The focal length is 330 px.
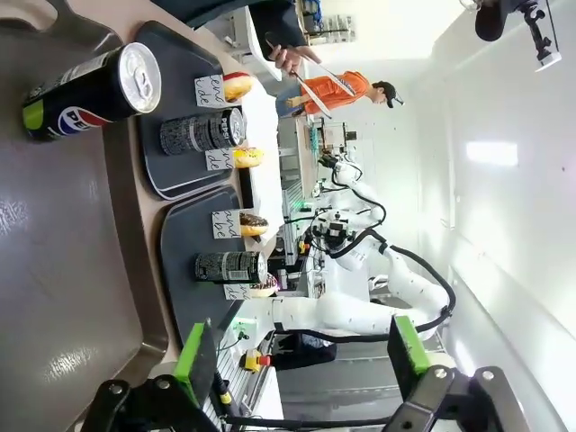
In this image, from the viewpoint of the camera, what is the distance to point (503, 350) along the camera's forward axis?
194.1 centimetres

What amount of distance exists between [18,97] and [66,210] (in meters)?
0.114

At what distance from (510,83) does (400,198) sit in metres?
2.231

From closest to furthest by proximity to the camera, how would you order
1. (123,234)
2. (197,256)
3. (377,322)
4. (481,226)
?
(123,234), (197,256), (377,322), (481,226)

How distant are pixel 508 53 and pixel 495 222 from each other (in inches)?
50.65

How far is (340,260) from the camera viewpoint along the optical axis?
3.695ft

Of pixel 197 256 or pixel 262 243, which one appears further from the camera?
pixel 262 243

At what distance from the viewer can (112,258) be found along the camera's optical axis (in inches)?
12.42

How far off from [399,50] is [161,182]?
3397mm

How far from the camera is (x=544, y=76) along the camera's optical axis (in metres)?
1.353

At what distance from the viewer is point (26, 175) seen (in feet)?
0.679

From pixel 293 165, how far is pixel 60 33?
2.096 meters

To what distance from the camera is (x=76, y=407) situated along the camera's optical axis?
0.735 ft

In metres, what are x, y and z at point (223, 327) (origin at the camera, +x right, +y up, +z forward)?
(-0.122, -0.203, 0.593)

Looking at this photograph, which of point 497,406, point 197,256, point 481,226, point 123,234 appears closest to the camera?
point 497,406

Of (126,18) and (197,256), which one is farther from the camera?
(197,256)

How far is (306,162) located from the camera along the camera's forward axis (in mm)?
2396

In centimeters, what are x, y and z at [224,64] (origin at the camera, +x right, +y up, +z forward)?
(-14.6, 36.1, 68.5)

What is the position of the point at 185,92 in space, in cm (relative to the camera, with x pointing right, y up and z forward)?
(-17.2, 21.7, 50.5)

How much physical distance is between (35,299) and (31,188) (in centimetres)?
9.3

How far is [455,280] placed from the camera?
9.510 feet

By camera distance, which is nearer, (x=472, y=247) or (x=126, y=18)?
(x=126, y=18)

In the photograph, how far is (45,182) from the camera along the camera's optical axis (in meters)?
0.229
